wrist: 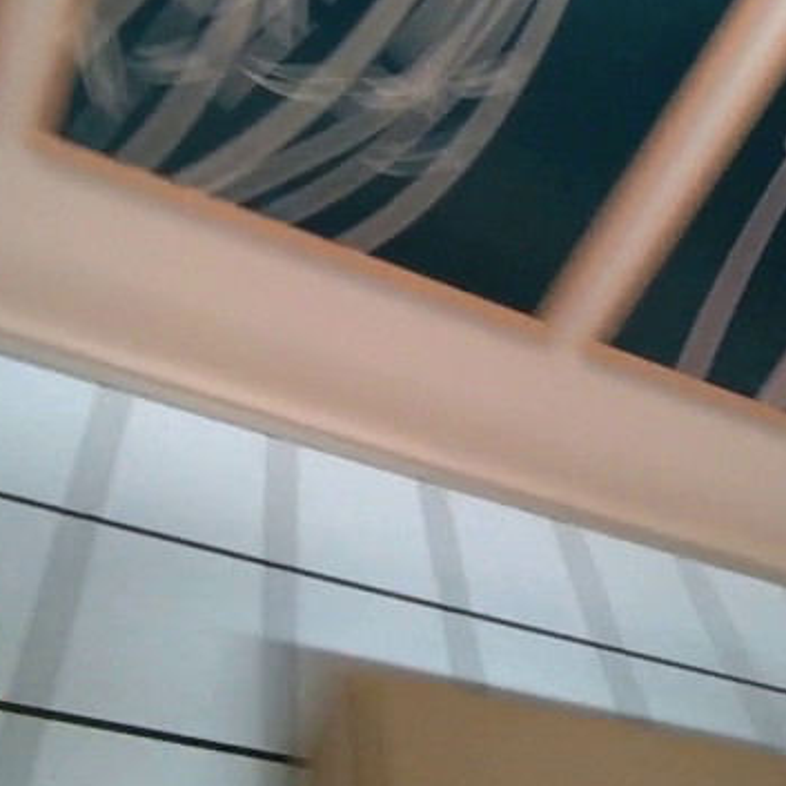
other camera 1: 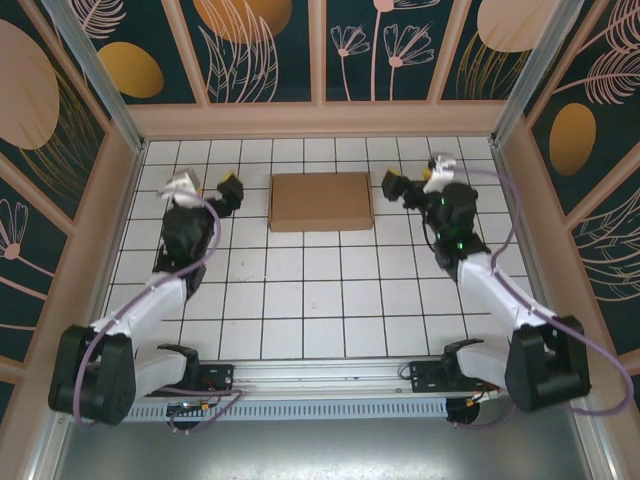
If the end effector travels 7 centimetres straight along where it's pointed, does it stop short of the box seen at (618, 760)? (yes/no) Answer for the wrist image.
yes
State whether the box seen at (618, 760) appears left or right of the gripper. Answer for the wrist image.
right
